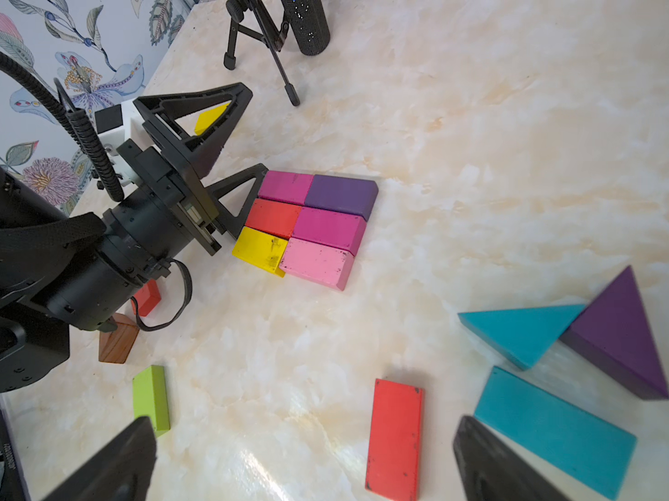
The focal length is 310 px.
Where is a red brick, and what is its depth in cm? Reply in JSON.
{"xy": [394, 442], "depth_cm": 18.7}
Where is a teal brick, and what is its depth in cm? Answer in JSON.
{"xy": [555, 431], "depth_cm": 15.5}
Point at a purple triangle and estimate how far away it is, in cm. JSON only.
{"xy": [619, 332], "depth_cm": 14.5}
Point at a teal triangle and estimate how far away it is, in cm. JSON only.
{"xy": [520, 330], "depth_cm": 16.3}
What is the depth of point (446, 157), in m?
0.248
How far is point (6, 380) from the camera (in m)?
0.207
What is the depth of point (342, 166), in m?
0.296
